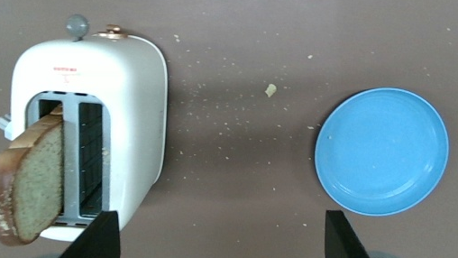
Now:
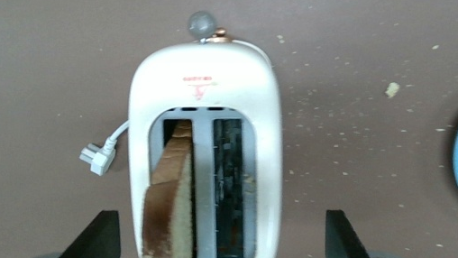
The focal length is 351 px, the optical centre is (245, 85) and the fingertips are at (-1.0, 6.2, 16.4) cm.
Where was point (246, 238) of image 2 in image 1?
[103, 199]
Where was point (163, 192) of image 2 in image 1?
[13, 155]
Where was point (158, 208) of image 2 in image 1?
[4, 166]
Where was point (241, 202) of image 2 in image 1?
[101, 170]
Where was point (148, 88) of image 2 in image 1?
[26, 73]
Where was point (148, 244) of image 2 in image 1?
out of view
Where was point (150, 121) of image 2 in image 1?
[27, 99]
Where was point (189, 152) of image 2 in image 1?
[59, 126]
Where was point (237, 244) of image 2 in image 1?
[99, 204]
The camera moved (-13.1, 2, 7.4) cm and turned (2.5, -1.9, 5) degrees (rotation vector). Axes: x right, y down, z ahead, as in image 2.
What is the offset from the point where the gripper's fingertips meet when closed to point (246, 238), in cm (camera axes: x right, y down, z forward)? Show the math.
Same point in image 1: (103, 199)
Lens distortion: small
Without the rotation = (103, 199) rotated by (-2.5, 1.9, -5) degrees = (125, 226)
Parallax in x = 125 - 246 = -121 px
Pixels from centre = 125 - 245 = -120 px
Depth = (focal length × move right - pixels from centre × move ahead) / parallax = (351 × (-13.1) - (-120) × 7.4) / (-121) = (-4598.1 - (-888)) / (-121) = -3710.1 / (-121) = 30.7 cm
Right of the camera = (x - centre x) × depth / focal length = (246 - 245) × 30.7 / 351 = 0.1 cm
Down from the camera = (y - centre y) × depth / focal length = (238 - 85) × 30.7 / 351 = 13.4 cm
From the fingertips = (right, down, depth) - fingertips = (0.1, 13.4, 30.7) - (-1.0, 6.2, 16.4) = (1.1, 7.2, 14.3) cm
Between the fingers? no
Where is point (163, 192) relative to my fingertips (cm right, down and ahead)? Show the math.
Same point in image 1: (13, 155)
Lens distortion: small
Without the rotation = (13, 155) rotated by (-2.5, 1.9, -5) degrees = (34, 189)
Parallax in x = 34 - 163 = -129 px
Pixels from centre = 34 - 245 = -211 px
Depth = (focal length × move right - pixels from centre × move ahead) / parallax = (351 × (-13.1) - (-211) × 7.4) / (-129) = (-4598.1 - (-1561.4)) / (-129) = -3036.7 / (-129) = 23.5 cm
Right of the camera = (x - centre x) × depth / focal length = (163 - 245) × 23.5 / 351 = -5.5 cm
Down from the camera = (y - centre y) × depth / focal length = (192 - 85) × 23.5 / 351 = 7.2 cm
From the fingertips = (right, down, depth) - fingertips = (-5.5, 7.2, 23.5) - (-1.0, 6.2, 16.4) = (-4.5, 1.0, 7.1) cm
Between the fingers? no
